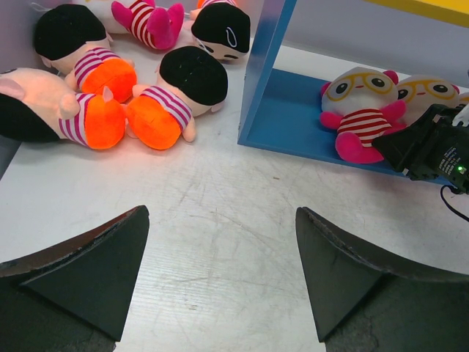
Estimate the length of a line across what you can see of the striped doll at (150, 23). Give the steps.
Real size ≈ 11.7 cm
Edge pixels: (115, 19), (181, 28)
Apparent size = sqrt((181 - 115)^2 + (28 - 19)^2) = 67 px
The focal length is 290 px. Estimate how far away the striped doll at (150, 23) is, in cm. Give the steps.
Depth = focal length * real size / apparent size = 290 * 11.7 / 67 = 50.6 cm
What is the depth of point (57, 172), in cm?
40.8
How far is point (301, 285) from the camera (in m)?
0.393
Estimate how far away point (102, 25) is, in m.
0.477
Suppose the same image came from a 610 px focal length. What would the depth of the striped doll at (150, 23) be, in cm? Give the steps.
Depth = focal length * real size / apparent size = 610 * 11.7 / 67 = 106.5 cm
